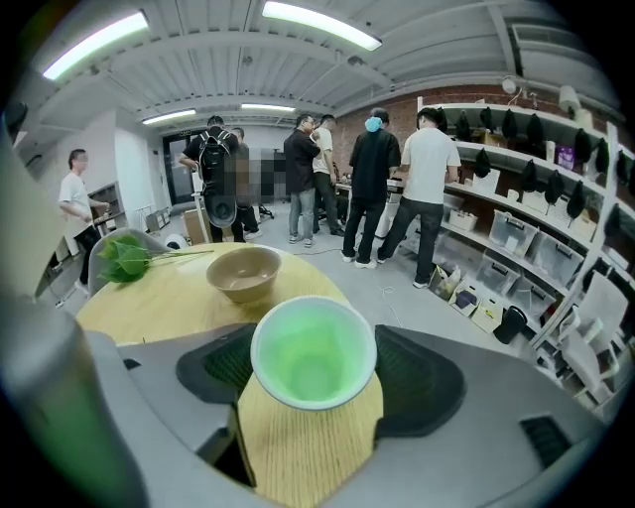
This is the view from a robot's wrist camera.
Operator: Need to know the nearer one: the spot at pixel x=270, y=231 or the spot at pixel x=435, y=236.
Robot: the spot at pixel x=435, y=236
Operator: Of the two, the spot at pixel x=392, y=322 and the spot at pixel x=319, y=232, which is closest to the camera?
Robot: the spot at pixel x=392, y=322
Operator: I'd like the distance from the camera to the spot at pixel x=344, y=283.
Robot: 4.5 ft
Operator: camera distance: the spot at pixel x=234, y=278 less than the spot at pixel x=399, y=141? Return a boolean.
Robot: true
